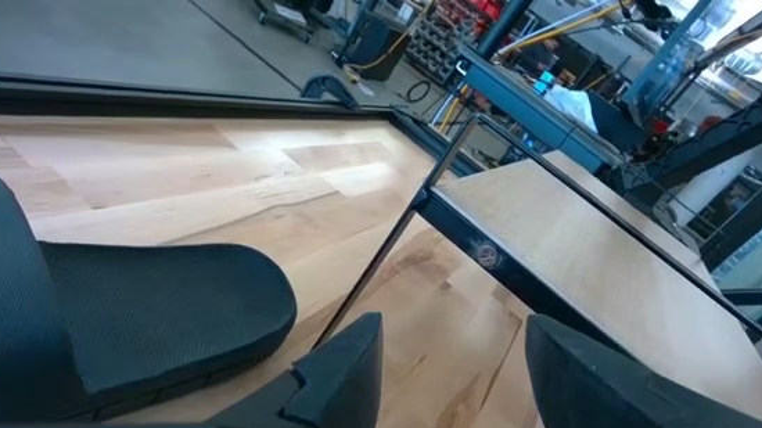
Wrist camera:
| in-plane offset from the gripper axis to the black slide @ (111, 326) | 0.136 meters to the left, 0.035 meters down |
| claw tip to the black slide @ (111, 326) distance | 0.155 meters |
